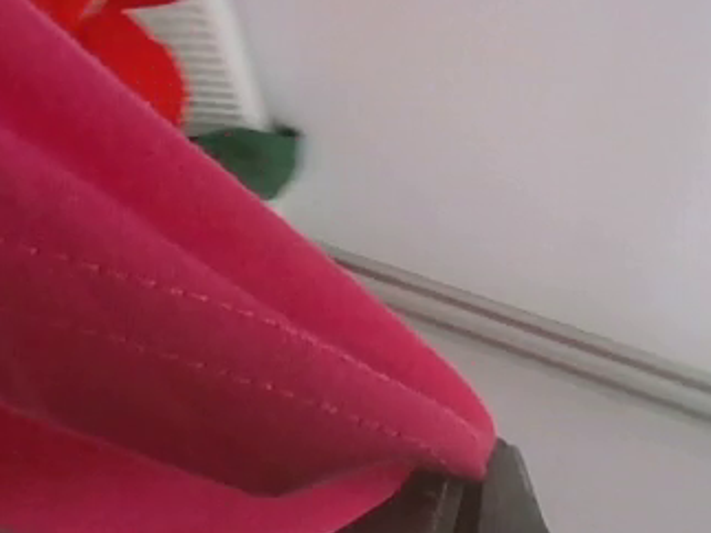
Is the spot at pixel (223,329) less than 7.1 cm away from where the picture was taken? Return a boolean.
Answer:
false
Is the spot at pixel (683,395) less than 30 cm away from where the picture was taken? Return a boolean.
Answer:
false
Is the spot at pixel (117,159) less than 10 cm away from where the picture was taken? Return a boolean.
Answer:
false
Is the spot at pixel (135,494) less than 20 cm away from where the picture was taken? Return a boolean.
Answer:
true
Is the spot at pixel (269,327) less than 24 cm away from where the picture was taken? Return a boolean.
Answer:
true
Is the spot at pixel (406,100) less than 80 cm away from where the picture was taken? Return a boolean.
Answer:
true
